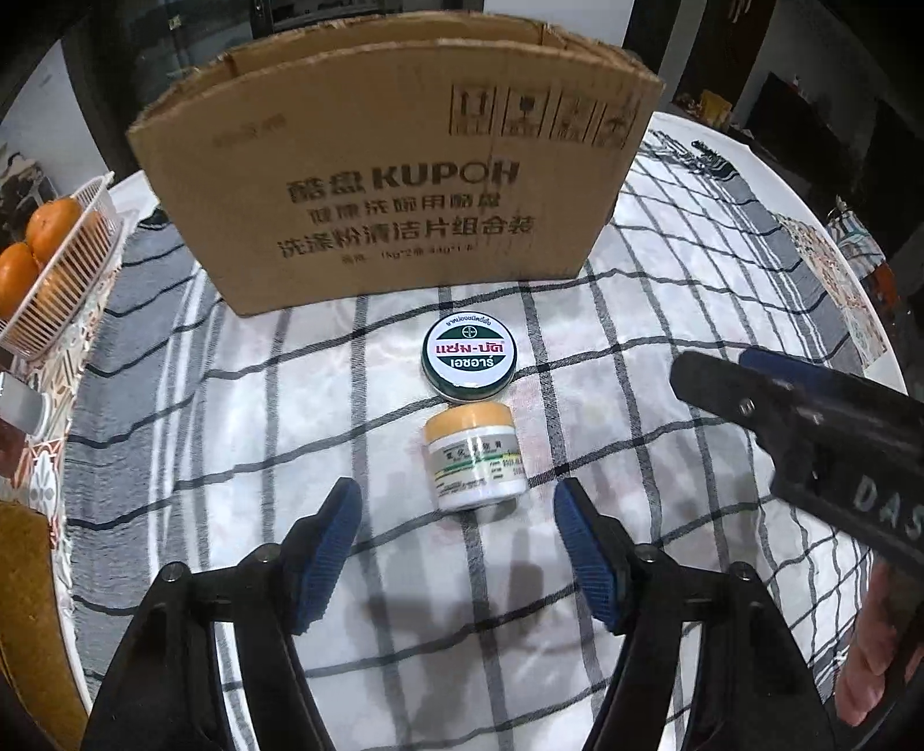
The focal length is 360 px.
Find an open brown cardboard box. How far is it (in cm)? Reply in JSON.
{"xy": [393, 174], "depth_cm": 12.8}
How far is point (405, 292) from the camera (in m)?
0.210
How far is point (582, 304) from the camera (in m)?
0.215
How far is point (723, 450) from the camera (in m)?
0.179
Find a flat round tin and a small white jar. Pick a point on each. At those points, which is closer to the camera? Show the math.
Flat round tin: at (469, 360), depth: about 17.4 cm
Small white jar: at (474, 457), depth: about 13.7 cm
Depths: 13.7 < 17.4
Closer to the camera: small white jar
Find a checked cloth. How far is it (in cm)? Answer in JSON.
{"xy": [664, 324], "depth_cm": 21.4}
